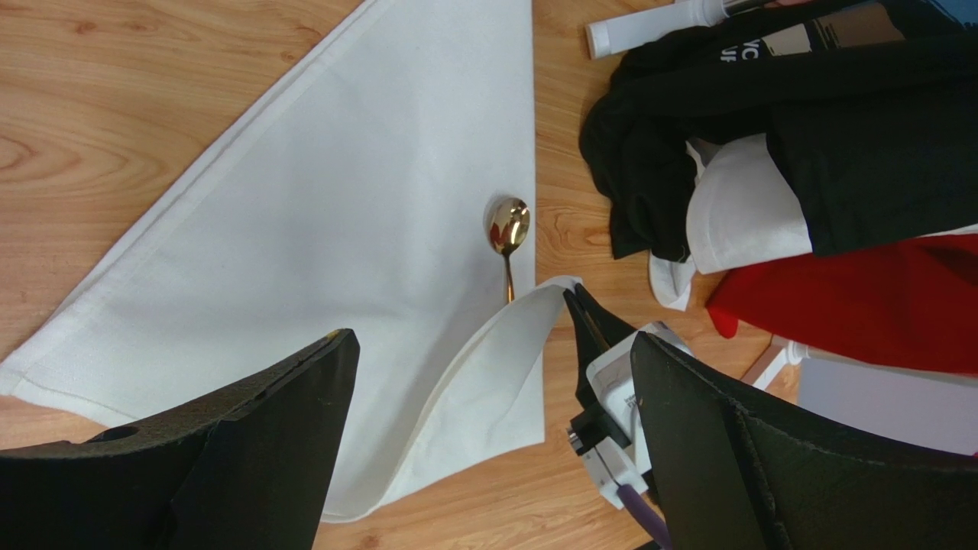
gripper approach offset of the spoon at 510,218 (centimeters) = 21.5
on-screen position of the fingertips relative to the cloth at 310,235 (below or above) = below
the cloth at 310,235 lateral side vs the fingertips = left
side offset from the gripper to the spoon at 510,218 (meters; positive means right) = 0.011
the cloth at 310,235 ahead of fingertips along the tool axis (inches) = 5.7
